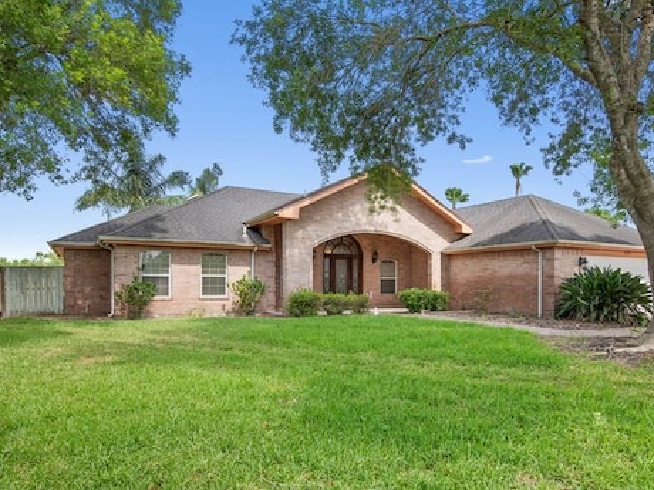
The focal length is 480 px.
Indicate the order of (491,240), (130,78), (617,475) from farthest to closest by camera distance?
(491,240), (130,78), (617,475)

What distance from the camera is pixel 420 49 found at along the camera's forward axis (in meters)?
11.0

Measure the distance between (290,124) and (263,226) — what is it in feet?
25.9

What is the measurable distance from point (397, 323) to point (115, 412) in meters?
8.99

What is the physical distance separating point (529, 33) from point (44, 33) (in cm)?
970

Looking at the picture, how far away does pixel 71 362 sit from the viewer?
310 inches

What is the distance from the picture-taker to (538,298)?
15780mm

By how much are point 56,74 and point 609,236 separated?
18.4 meters

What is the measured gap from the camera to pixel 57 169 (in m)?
14.6

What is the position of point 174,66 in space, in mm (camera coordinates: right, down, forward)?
(-4355, -5136, 14043)

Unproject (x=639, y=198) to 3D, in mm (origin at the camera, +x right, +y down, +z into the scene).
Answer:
(6088, -914, 8985)

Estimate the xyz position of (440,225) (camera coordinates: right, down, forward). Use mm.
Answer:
(4830, -843, 20076)

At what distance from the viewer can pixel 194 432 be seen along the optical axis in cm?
426

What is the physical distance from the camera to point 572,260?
15620 millimetres

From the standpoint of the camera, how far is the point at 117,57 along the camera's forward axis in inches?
466

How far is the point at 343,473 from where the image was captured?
3359 millimetres

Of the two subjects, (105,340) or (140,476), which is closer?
(140,476)

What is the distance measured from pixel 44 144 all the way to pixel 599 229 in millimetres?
19332

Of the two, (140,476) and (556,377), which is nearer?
(140,476)

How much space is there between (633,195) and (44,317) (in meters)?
17.8

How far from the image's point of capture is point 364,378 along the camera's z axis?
634cm

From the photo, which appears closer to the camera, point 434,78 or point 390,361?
point 390,361

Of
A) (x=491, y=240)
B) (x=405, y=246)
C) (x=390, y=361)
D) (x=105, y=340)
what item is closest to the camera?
(x=390, y=361)
